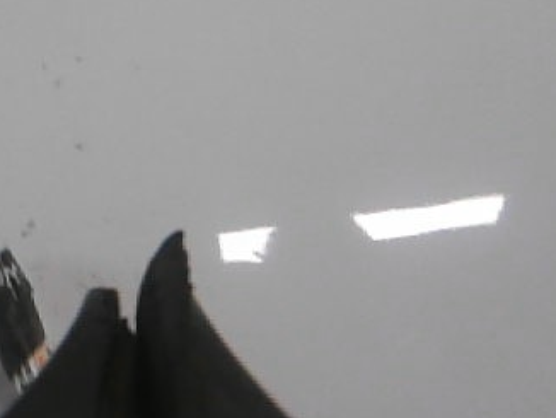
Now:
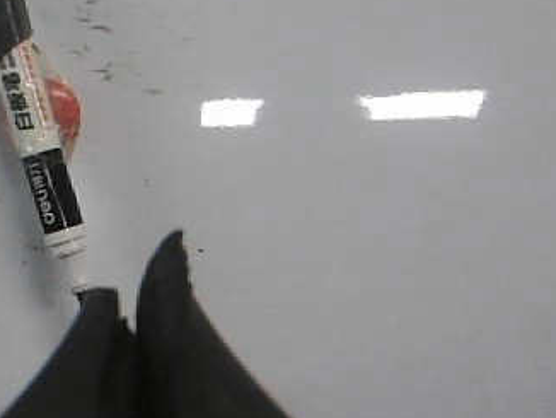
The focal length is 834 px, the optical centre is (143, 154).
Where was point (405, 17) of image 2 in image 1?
[387, 281]
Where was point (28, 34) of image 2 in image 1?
[41, 341]
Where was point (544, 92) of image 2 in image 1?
[529, 340]
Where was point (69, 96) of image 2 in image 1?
hidden
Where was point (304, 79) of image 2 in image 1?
[302, 349]
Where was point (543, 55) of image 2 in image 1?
[521, 304]
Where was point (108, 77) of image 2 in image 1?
hidden
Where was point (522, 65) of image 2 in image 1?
[504, 316]
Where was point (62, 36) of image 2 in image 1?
hidden
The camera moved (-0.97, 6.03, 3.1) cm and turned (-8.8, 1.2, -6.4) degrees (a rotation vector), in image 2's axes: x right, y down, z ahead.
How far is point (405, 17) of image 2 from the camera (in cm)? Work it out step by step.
Same point in image 1: (387, 281)
Lens distortion: small
Corrected for the turn = (387, 281) rotated by (8.8, -1.2, 6.4) degrees = (357, 177)
Parallax in y = 177 - 17 = 160 px
Pixels from centre = 177 - 154 = 23 px
Depth = (focal length × move down - pixels from centre × move ahead) / parallax = (834 × 6.03 - 23 × 3.1) / 160 = (5029.02 - 71.3) / 160 = 4957.72 / 160 = 31.0 cm
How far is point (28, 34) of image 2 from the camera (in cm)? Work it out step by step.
Same point in image 1: (41, 341)
Lens distortion: small
Corrected for the turn = (41, 341) rotated by (8.8, -1.2, 6.4) degrees = (13, 197)
Parallax in y = 197 - 34 = 163 px
Pixels from centre = 197 - 154 = 43 px
Depth = (focal length × move down - pixels from centre × move ahead) / parallax = (834 × 6.03 - 43 × 3.1) / 163 = (5029.02 - 133.3) / 163 = 4895.72 / 163 = 30.0 cm
